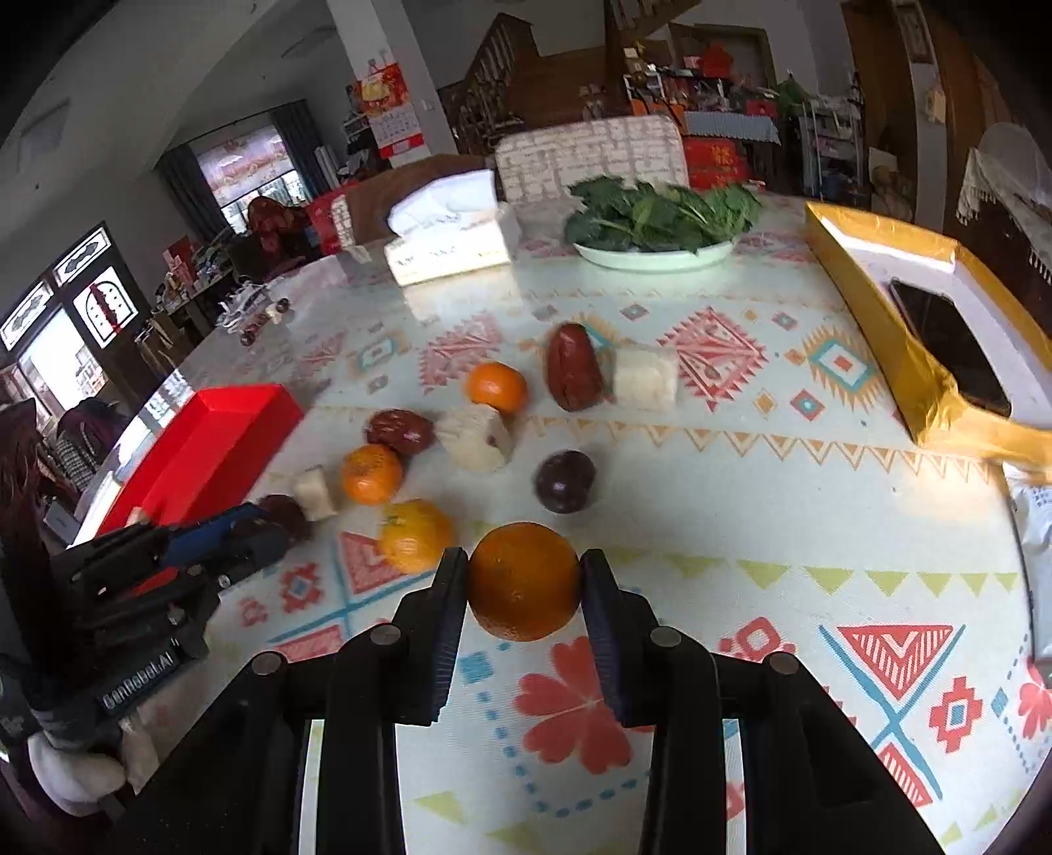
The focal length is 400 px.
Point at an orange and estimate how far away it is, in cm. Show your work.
Position in the image: (525, 583)
Edge pixels: (469, 582), (579, 582)
Apparent span = 579 − 469 = 110 px
Physical span ≈ 3.1 cm
Distance from the camera = focal length × physical span ÷ apparent span = 400 × 3.1 ÷ 110 = 11.3 cm
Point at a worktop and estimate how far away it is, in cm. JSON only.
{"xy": [757, 527], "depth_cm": 14.9}
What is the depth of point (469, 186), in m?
0.368
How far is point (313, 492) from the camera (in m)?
0.200
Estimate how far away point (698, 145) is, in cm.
143.0
